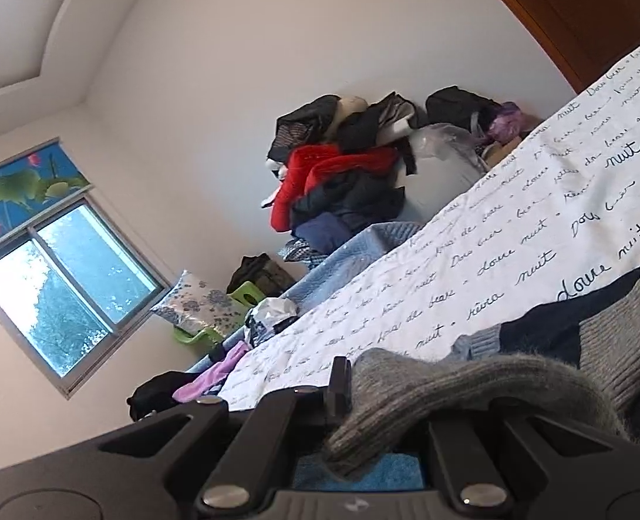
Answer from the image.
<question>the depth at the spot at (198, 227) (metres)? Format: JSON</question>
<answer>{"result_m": 3.29}</answer>
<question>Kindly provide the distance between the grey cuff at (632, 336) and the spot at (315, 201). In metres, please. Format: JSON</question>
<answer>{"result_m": 1.86}</answer>
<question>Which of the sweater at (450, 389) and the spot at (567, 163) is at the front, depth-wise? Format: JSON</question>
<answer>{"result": "sweater at (450, 389)"}</answer>
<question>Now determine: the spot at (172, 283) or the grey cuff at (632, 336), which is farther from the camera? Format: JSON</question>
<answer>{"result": "spot at (172, 283)"}</answer>
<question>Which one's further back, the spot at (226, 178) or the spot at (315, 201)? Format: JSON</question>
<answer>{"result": "spot at (226, 178)"}</answer>
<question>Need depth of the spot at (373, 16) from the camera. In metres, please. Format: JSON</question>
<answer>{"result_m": 2.22}</answer>
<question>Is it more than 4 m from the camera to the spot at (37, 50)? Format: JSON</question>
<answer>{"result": false}</answer>
